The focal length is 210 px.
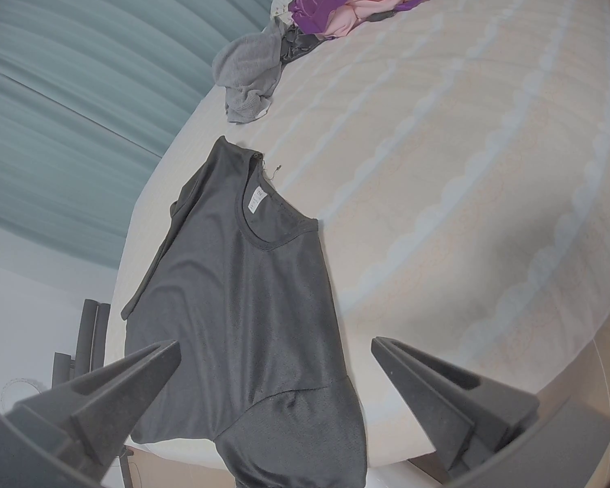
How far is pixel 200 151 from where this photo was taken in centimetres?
51.4

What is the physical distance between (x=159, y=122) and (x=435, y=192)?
1718mm

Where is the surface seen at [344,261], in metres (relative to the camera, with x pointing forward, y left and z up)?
(0.171, -0.032, -0.014)

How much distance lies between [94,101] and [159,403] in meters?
1.78

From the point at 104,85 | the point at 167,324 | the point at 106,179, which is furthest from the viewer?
the point at 106,179

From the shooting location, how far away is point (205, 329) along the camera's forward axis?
9.43 inches

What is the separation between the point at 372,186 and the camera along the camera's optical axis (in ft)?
0.58

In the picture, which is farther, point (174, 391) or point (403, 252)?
point (174, 391)

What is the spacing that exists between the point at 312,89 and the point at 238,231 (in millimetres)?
246

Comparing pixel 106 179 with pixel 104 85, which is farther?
pixel 106 179

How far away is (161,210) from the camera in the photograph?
0.57 metres

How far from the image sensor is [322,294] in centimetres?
16.8

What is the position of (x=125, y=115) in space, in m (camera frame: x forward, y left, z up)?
(0.983, 1.216, 0.907)

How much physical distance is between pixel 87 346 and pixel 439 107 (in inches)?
105.81

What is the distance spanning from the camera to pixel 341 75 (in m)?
0.25

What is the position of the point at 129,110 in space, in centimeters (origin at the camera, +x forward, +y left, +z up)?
(97.3, 117.7, 93.4)

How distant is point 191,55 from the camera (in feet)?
3.03

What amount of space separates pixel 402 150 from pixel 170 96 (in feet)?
5.30

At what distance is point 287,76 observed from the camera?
1.179 ft

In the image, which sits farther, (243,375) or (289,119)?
(289,119)

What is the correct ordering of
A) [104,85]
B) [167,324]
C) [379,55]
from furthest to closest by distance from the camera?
[104,85], [167,324], [379,55]

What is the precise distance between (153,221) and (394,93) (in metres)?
0.74

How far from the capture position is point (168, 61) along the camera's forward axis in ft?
2.91
